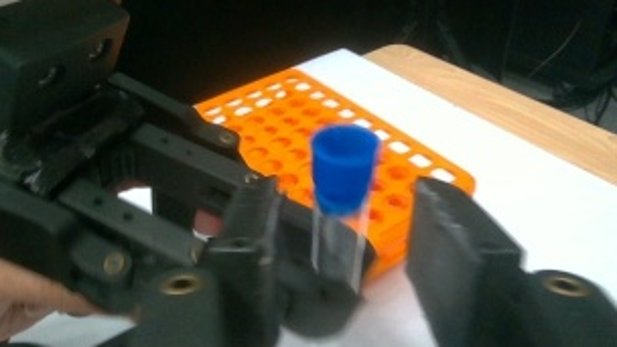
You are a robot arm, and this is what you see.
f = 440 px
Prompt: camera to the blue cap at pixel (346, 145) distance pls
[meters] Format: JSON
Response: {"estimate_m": 0.105}

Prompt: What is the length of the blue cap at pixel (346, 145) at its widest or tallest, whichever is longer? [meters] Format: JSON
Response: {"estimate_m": 0.021}

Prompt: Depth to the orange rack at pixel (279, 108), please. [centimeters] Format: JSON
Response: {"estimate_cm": 40.8}

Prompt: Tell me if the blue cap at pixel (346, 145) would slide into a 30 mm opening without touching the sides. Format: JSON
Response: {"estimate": true}

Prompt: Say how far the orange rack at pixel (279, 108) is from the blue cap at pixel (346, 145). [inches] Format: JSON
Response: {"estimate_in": 12.2}

